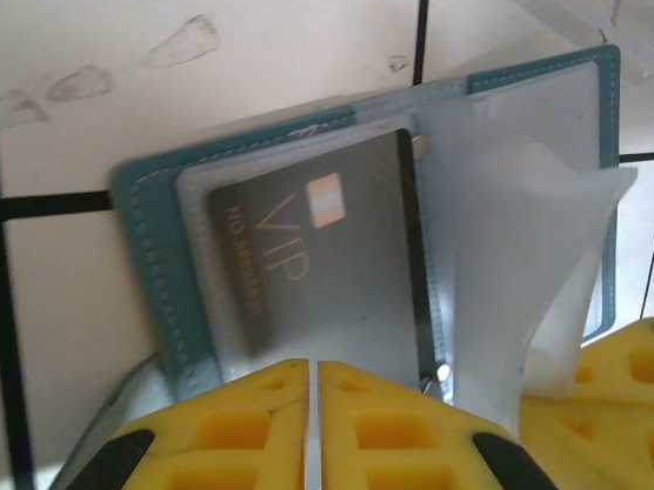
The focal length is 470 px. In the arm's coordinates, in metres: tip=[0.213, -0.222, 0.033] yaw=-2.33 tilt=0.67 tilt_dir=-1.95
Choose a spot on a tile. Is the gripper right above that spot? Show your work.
Tile: pixel (264, 21)
Where the gripper would land: (271, 349)
Error right in the image ≈ 0.004 m
Error up in the image ≈ 0.071 m
Image right, in the arm's axes = (cos(yaw), sin(yaw)) = (cos(-2.33), sin(-2.33)) = (-0.688, -0.725)
Image up, in the arm's axes = (-sin(yaw), cos(yaw)) = (0.725, -0.688)
Move = error right · image right + error up · image up = 0.004 · (-0.688, -0.725) + 0.071 · (0.725, -0.688) = (0.049, -0.052) m
Target = tip + move = (0.213, -0.222) + (0.049, -0.052) = (0.262, -0.274) m
Length of the move = √(0.049² + (-0.052)²) = 0.071 m
Lined up (within 0.02 m)? 0.071 ≥ 0.02, so no
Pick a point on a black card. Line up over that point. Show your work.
Black card: pixel (318, 234)
Where the gripper would land: (271, 349)
Error right in the image ≈ 0.013 m
Error up in the image ≈ 0.025 m
Image right, in the arm's axes = (cos(yaw), sin(yaw)) = (cos(-2.33), sin(-2.33)) = (-0.688, -0.725)
Image up, in the arm's axes = (-sin(yaw), cos(yaw)) = (0.725, -0.688)
Move = error right · image right + error up · image up = 0.013 · (-0.688, -0.725) + 0.025 · (0.725, -0.688) = (0.009, -0.027) m
Target = tip + move = (0.213, -0.222) + (0.009, -0.027) = (0.222, -0.249) m
Length of the move = √(0.009² + (-0.027)²) = 0.028 m
Lined up to begin with (within 0.02 m)? 0.028 ≥ 0.02, so no
